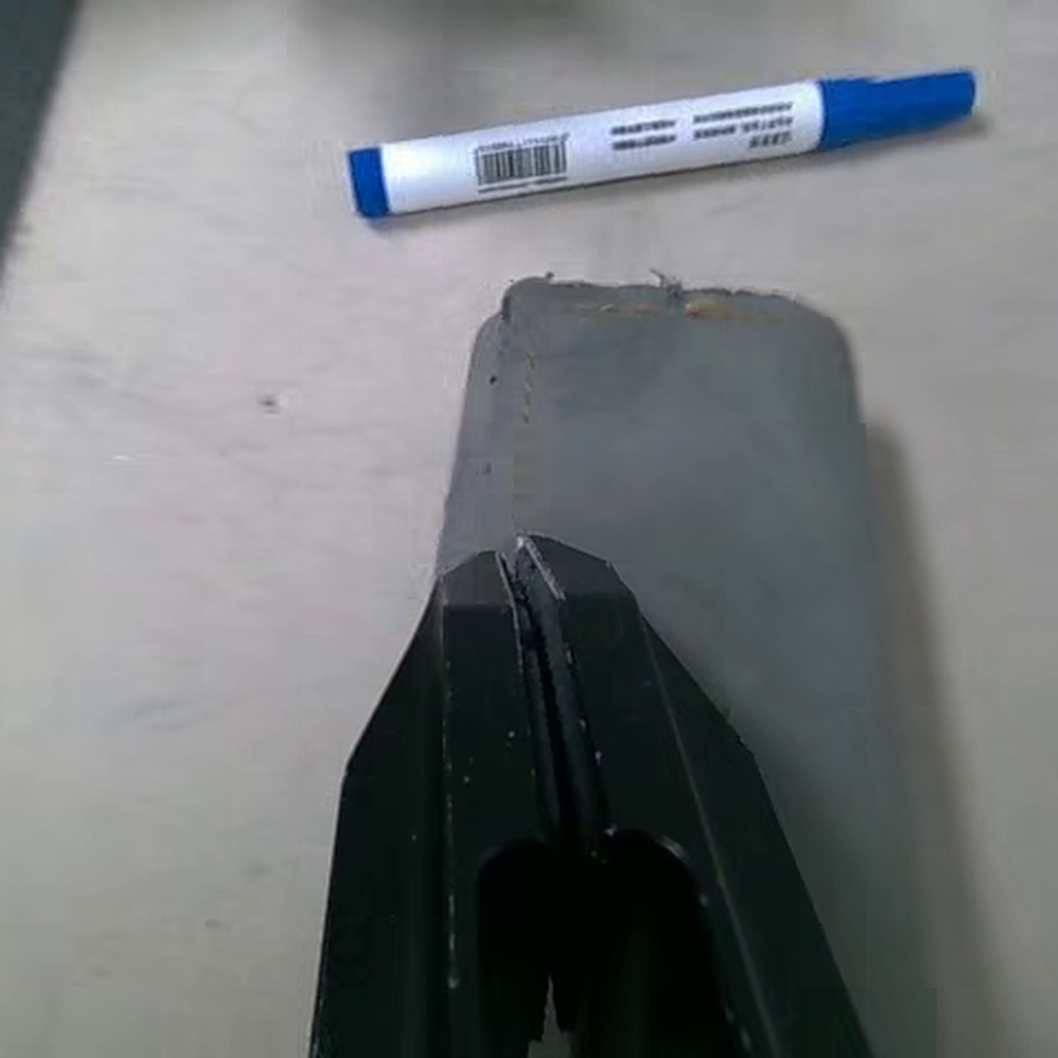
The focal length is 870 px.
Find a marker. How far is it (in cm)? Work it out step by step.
Position in the image: (807, 115)
Endpoints: (354, 184), (975, 91)
Size in pixels = sqrt((975 - 354)^2 + (184 - 91)^2) = 628 px
Real size ≈ 12.2 cm
Depth = focal length * real size / size in pixels = 870 * 12.2 / 628 = 16.9 cm
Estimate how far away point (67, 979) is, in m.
0.111
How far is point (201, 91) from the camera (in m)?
0.207
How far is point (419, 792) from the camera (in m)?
0.063
